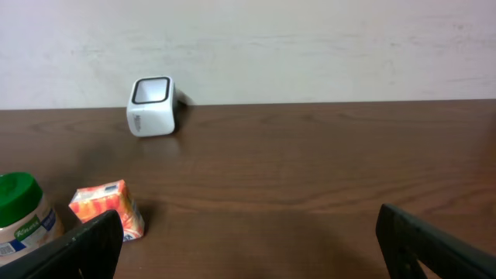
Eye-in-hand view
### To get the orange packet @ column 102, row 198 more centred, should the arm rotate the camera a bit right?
no

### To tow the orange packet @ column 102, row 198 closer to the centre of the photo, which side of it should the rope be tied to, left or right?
right

